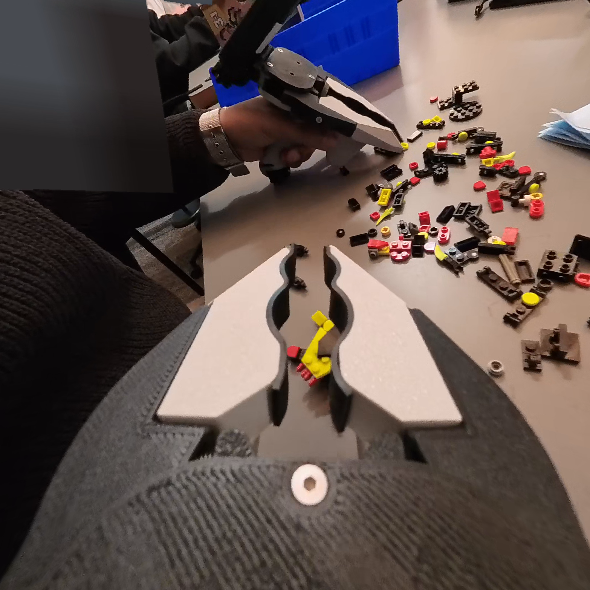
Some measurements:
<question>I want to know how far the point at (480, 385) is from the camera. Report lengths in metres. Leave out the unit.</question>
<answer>0.07</answer>
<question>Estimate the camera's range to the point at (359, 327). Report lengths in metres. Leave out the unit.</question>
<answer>0.09</answer>
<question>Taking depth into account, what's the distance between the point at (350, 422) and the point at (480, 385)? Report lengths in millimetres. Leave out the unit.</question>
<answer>32</answer>
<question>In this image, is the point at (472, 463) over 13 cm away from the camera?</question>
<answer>No.</answer>
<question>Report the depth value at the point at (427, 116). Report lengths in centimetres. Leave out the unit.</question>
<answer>33</answer>
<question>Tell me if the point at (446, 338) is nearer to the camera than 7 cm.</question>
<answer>No.</answer>
